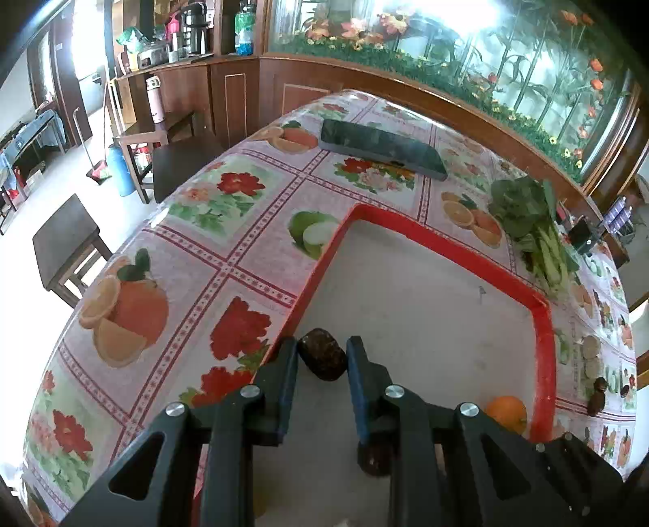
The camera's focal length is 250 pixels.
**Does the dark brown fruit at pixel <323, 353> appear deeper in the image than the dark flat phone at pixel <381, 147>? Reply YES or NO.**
NO

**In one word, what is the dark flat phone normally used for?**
Calling

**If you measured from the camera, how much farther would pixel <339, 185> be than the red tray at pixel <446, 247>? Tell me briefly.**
I'd say 5.5 centimeters.

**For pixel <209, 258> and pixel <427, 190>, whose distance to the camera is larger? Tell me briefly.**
Pixel <427, 190> is the farther one.

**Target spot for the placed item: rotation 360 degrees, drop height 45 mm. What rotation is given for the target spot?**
360 degrees

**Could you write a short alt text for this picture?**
A black robot gripper reaches over a table with a patterned cloth in a home dining area.

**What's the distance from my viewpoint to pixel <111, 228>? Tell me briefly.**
That's 102.3 centimeters.

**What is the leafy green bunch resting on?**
The leafy green bunch is resting on the tablecloth.

